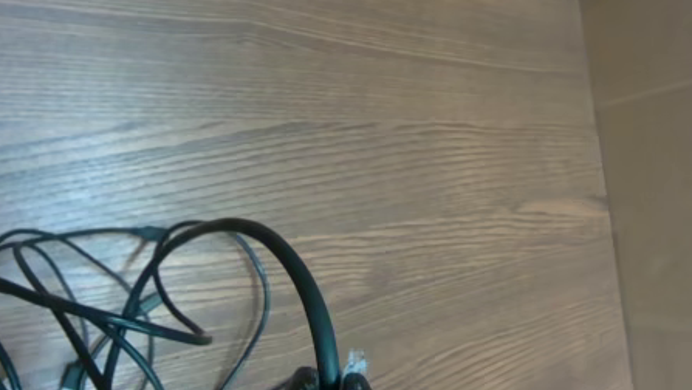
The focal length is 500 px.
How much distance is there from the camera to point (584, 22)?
0.913m

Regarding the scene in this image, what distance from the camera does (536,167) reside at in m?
0.779

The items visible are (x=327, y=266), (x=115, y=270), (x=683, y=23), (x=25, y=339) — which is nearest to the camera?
(x=25, y=339)

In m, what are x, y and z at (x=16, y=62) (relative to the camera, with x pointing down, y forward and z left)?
(-0.104, 0.394, 0.260)

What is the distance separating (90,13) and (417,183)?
392 mm

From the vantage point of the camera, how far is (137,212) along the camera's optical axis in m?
0.431

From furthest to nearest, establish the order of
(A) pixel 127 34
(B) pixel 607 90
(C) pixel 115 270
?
(B) pixel 607 90 → (A) pixel 127 34 → (C) pixel 115 270

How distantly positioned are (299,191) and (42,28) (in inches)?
10.50

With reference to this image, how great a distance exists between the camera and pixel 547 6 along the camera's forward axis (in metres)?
0.854

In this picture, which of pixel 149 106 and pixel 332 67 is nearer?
pixel 149 106

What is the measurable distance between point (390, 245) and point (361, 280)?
0.060 metres

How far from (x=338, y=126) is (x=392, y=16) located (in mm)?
176

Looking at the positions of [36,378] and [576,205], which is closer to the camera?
[36,378]

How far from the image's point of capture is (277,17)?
0.541 m

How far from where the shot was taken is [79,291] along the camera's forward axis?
39.7 cm

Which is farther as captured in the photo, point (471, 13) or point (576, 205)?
point (576, 205)

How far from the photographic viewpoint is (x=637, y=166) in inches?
33.52

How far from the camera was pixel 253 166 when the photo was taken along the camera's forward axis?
1.644 feet

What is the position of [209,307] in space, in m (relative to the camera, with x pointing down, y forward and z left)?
(0.104, 0.457, 0.126)

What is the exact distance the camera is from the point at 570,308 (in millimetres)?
791

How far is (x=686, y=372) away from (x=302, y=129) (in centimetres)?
74.3

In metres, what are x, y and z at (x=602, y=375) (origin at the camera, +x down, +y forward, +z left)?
(0.300, 0.823, -0.426)

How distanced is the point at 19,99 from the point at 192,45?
0.157 meters
